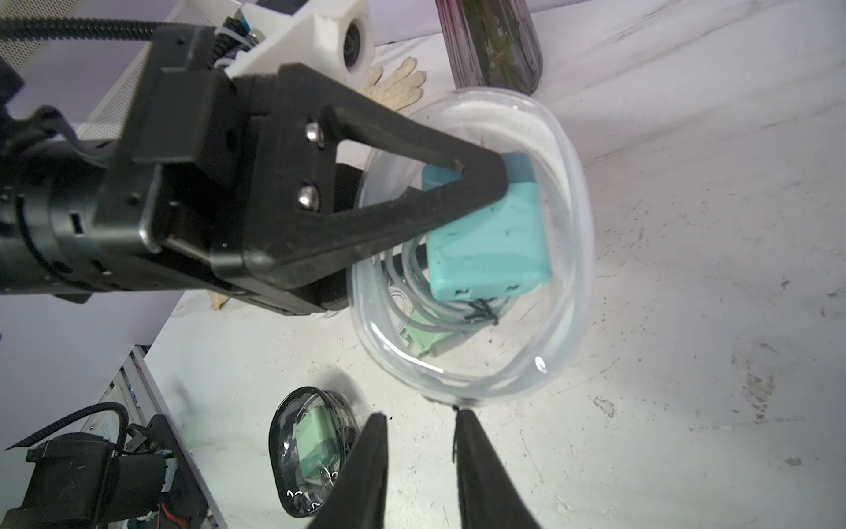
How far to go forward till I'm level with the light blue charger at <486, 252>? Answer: The light blue charger at <486, 252> lies ahead of the gripper tips, along the gripper axis, by 27mm.
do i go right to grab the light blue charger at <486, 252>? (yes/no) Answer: Yes.
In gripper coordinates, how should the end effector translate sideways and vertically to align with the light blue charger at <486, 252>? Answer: Aligning the claw with the light blue charger at <486, 252> in the end effector's frame takes 22mm right and 45mm up.
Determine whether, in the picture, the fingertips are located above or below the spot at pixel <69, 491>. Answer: The fingertips appear above the spot at pixel <69, 491> in the picture.
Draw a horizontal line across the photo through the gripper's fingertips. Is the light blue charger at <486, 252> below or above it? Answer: In the photo, the light blue charger at <486, 252> is above the gripper's fingertips.
